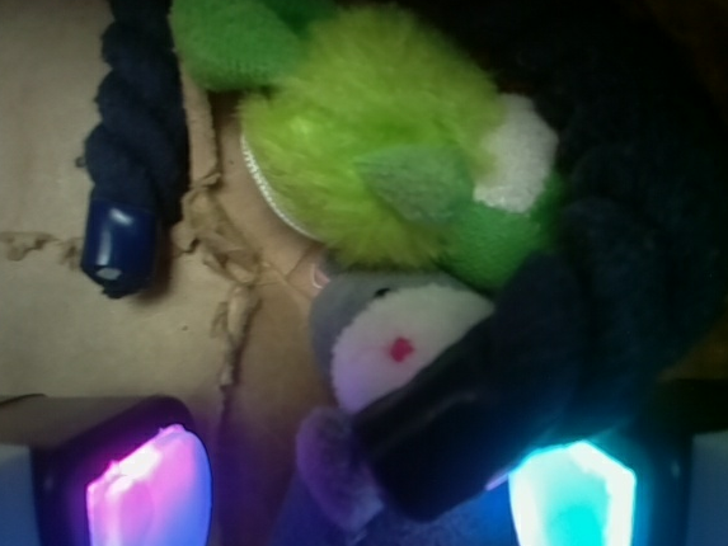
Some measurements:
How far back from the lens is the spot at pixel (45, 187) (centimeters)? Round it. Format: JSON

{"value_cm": 7}

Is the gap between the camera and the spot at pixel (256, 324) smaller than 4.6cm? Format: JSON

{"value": false}

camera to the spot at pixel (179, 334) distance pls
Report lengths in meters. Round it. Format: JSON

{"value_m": 0.08}

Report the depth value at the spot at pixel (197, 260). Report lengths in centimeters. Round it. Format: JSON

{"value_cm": 8}

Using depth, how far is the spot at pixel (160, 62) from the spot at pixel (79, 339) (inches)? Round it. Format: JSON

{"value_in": 2}

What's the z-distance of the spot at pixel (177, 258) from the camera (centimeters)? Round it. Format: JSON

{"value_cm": 8}

